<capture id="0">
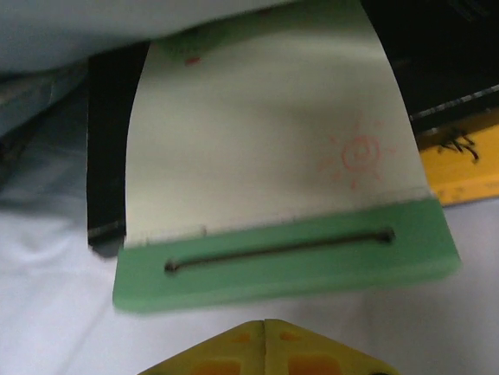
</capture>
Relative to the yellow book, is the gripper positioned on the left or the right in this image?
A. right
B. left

B.

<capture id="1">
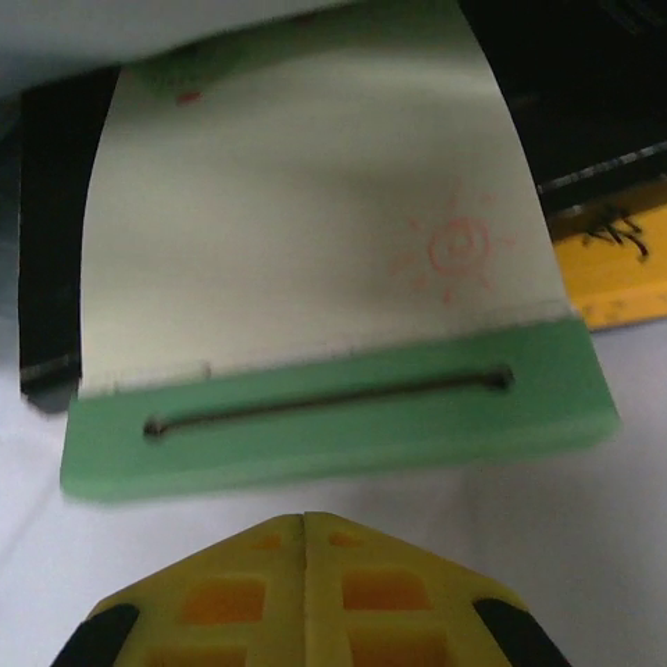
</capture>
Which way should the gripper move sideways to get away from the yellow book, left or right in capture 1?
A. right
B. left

B.

